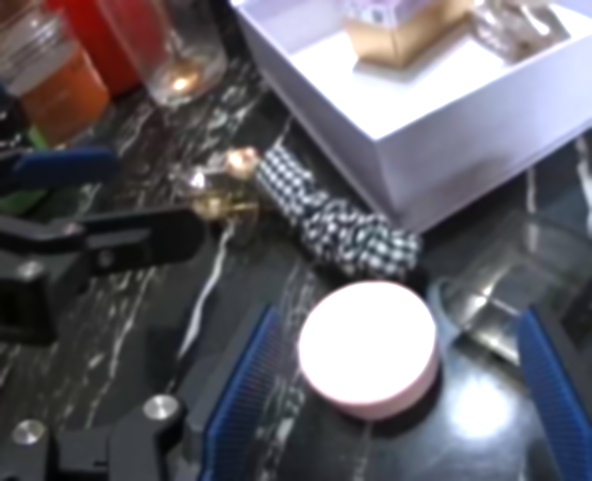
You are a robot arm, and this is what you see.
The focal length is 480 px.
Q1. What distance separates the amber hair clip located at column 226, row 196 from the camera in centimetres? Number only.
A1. 24.6

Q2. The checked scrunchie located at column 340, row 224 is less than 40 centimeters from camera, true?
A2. Yep.

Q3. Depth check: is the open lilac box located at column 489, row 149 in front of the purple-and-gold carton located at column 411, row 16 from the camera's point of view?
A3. Yep.

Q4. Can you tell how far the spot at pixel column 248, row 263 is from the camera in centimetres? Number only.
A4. 24.2

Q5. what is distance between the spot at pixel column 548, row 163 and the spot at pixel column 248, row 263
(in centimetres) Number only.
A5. 15.8

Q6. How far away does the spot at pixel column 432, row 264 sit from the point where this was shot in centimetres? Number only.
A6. 20.2

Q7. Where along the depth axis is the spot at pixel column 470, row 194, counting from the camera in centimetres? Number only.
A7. 21.2

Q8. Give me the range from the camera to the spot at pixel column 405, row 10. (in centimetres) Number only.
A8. 26.3

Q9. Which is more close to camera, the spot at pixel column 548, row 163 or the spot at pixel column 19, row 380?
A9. spot at pixel column 548, row 163

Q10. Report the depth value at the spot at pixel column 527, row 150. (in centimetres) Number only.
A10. 20.7

